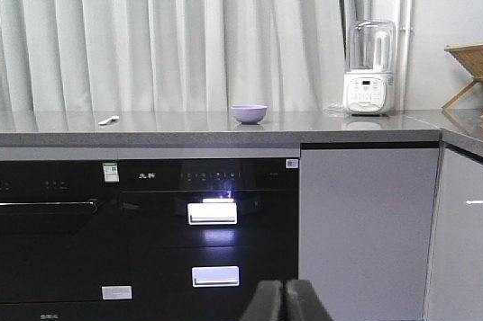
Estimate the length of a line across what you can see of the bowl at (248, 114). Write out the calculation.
Real size ≈ 11.3 cm
Endpoints: (232, 114), (265, 114)
Apparent size = 265 - 232 = 33 px
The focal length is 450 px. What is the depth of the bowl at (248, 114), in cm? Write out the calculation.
Distance from the camera = focal length * real size / apparent size = 450 * 11.3 / 33 = 154.1 cm
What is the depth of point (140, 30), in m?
1.920
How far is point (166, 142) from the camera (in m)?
1.420
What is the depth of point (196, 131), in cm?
142.2
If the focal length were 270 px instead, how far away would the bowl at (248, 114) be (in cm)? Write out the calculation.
Distance from the camera = focal length * real size / apparent size = 270 * 11.3 / 33 = 92.5 cm
